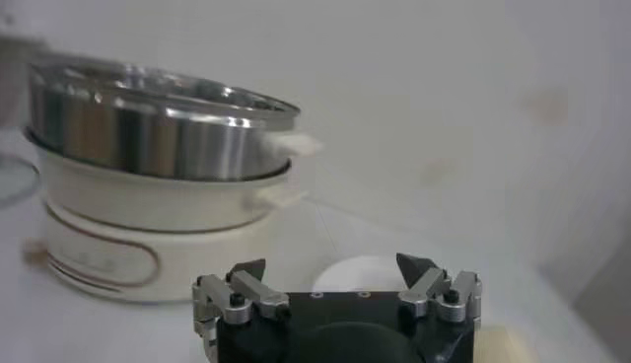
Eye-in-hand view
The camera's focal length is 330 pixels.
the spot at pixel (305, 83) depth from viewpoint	27 in.
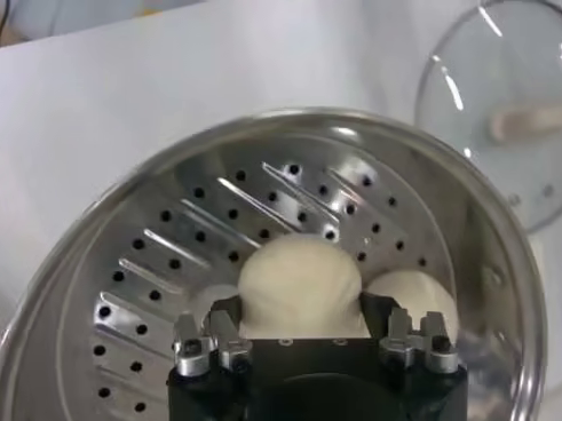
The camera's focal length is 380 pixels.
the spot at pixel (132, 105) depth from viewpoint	14 in.
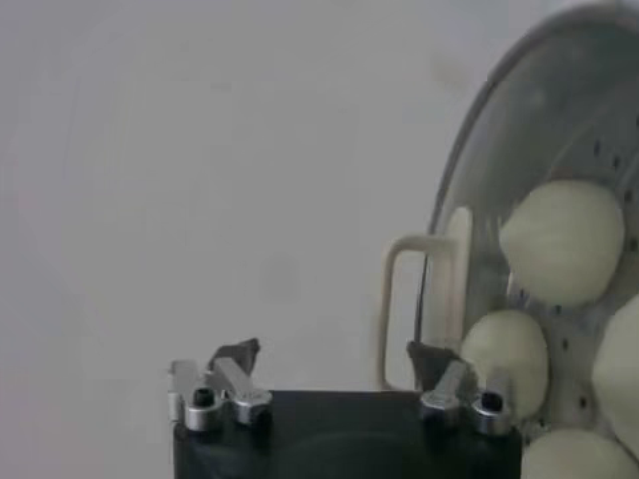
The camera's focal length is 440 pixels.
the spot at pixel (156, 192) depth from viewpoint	22 in.
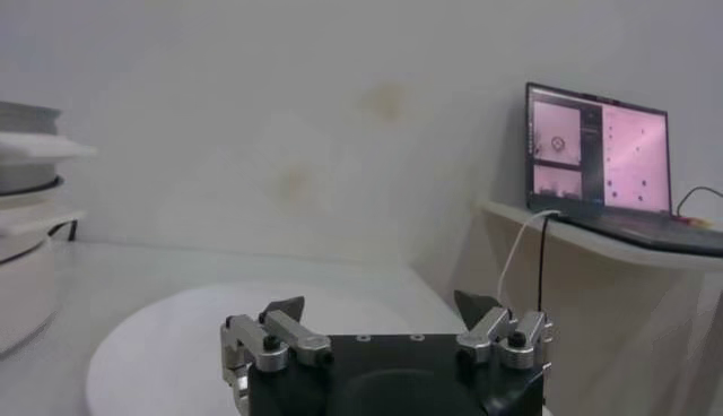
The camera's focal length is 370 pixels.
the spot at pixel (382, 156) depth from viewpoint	29 in.
